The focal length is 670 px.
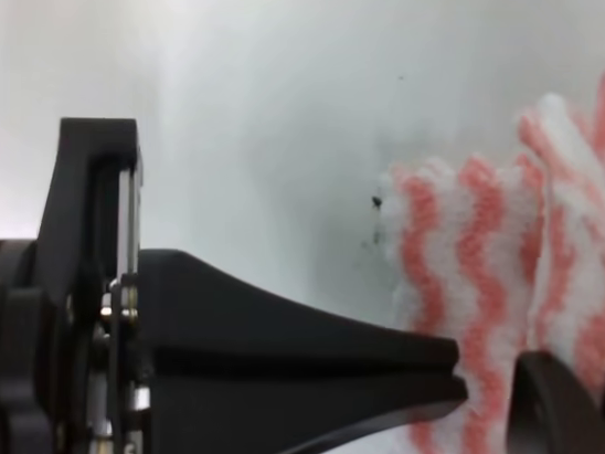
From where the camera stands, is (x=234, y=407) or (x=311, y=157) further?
(x=311, y=157)

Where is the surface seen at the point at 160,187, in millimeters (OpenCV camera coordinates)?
(-43, -12, 203)

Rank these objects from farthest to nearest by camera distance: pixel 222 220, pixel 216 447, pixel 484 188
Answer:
pixel 222 220, pixel 484 188, pixel 216 447

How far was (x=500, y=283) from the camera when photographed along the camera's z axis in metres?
0.15

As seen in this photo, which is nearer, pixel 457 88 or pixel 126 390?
pixel 126 390

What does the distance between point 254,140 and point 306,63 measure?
25 mm

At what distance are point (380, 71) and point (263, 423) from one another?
95 mm

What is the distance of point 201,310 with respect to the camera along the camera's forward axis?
0.412 ft

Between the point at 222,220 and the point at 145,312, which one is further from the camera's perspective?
the point at 222,220

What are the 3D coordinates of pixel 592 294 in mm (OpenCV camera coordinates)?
(52, 12, 122)

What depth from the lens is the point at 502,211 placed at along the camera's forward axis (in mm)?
153

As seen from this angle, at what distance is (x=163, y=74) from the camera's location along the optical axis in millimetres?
200

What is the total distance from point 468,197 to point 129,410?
3.46 inches

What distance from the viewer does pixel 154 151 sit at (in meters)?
0.20

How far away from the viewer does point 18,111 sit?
227mm

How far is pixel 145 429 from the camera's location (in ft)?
0.38

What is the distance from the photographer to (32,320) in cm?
10.6

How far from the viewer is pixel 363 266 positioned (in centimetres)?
17.5

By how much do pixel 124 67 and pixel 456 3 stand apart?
3.96 inches

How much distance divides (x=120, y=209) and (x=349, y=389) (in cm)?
6.2

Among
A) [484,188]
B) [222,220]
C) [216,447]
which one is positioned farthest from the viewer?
[222,220]

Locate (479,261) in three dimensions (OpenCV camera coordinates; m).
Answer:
(0.041, 0.008, 0.154)

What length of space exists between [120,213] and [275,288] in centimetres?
5.7
